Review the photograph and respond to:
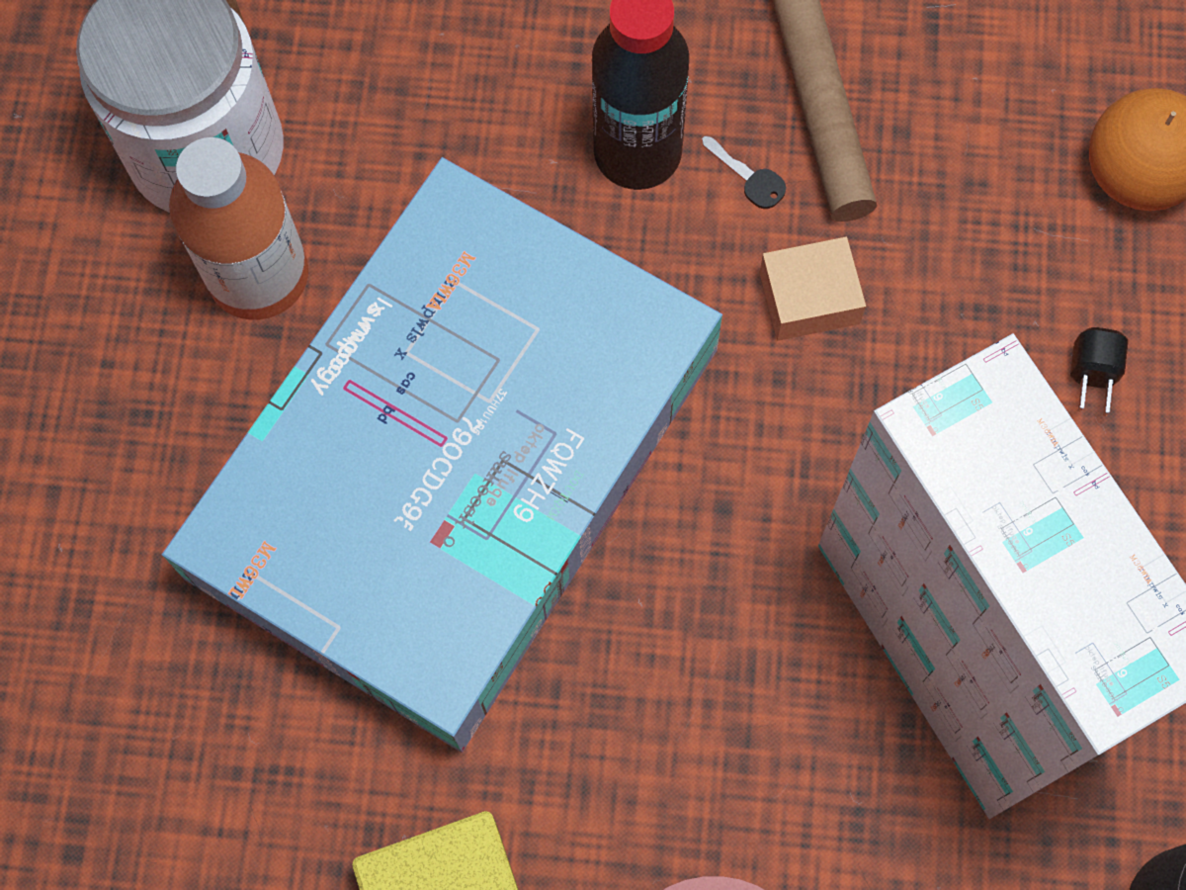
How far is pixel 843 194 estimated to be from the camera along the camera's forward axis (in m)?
0.95

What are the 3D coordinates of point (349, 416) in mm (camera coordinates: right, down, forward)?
(-118, -14, 892)

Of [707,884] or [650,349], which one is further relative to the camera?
[650,349]

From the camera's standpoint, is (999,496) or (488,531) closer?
(999,496)

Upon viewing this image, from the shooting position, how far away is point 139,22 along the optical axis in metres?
0.89

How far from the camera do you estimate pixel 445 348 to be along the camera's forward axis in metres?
0.90

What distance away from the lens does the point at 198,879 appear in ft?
2.87

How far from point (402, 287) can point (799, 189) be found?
0.733ft

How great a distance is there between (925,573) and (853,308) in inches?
8.08

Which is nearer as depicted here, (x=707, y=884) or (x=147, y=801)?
(x=707, y=884)

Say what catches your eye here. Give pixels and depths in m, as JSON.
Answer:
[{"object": "bottle", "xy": [639, 94], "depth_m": 0.888}, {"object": "box", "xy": [1007, 577], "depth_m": 0.702}]

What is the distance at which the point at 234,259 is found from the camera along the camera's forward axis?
890 mm

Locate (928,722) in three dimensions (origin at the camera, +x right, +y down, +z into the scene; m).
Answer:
(0.162, 0.134, 0.894)

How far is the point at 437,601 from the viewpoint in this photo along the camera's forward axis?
0.86 meters

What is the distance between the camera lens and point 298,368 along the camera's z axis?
90.0cm

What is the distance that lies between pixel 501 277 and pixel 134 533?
0.739 feet

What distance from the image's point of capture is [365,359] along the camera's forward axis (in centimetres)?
90.1

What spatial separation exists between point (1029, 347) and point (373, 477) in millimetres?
345
